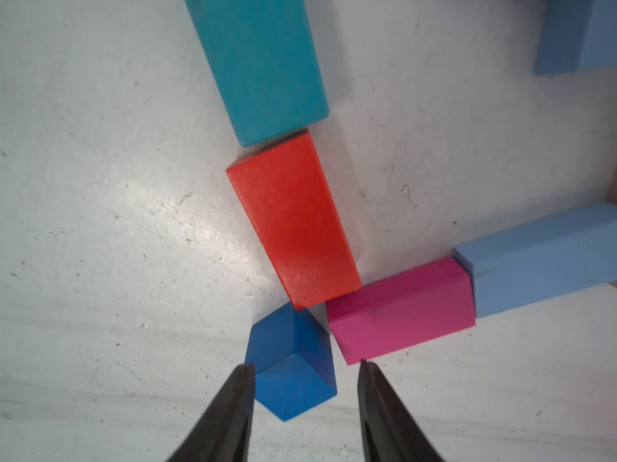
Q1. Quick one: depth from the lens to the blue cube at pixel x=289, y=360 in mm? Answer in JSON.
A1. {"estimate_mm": 99}

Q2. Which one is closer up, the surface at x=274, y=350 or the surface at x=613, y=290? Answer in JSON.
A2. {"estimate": "surface at x=274, y=350"}

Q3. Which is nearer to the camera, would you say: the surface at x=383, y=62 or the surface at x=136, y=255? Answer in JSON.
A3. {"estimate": "surface at x=383, y=62"}

